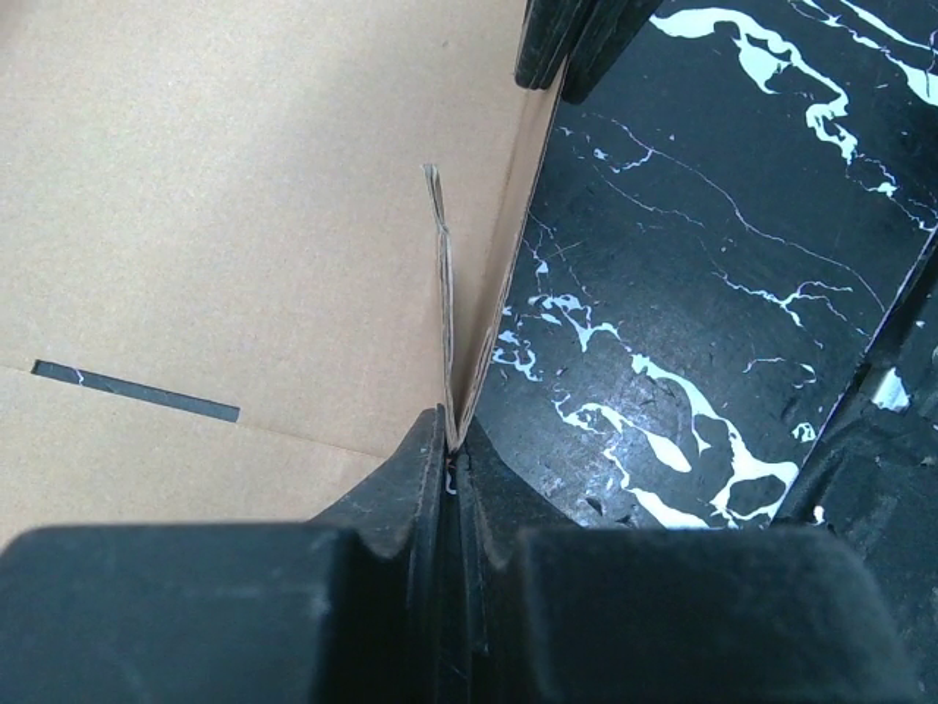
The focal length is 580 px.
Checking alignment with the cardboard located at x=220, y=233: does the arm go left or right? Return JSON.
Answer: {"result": "left"}
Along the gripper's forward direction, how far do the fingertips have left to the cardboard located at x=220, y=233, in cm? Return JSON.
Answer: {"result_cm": 5.4}
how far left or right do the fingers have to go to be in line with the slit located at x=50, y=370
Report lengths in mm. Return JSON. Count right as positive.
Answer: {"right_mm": -112}
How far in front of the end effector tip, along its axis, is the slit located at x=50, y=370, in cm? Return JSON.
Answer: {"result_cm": 1.6}
